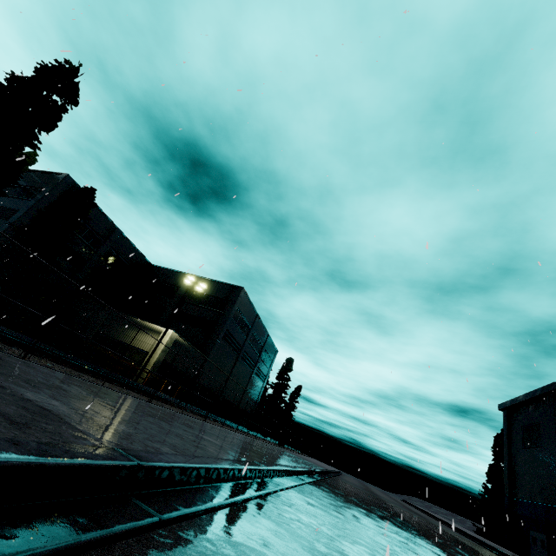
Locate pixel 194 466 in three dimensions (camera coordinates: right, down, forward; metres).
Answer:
(-0.97, 2.18, 3.21)

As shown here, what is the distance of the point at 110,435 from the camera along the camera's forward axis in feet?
9.71

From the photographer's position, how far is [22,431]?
77.9 inches

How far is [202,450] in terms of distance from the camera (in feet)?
15.5

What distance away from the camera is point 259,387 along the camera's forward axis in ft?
169

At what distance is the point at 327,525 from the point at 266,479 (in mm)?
1780

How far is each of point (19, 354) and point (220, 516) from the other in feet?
21.6

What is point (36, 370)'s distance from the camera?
5316 millimetres

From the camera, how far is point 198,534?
2.31 m

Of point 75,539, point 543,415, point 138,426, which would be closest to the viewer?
point 75,539

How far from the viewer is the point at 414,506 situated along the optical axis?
41625mm

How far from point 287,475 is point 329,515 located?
2895mm

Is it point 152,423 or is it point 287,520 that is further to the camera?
point 152,423

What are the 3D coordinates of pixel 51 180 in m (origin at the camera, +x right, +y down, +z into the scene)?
(-24.19, -10.45, 29.72)

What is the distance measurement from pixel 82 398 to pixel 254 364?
145 ft

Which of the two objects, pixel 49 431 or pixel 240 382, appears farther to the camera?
pixel 240 382

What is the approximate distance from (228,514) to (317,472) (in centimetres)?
1511

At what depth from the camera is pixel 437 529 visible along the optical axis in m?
16.2

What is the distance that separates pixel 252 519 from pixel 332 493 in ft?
28.3

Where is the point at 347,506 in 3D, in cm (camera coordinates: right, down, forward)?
(210, 689, 837)

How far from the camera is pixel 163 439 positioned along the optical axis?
414 cm

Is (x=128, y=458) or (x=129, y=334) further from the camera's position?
(x=129, y=334)

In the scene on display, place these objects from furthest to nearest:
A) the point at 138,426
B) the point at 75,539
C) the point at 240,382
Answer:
1. the point at 240,382
2. the point at 138,426
3. the point at 75,539
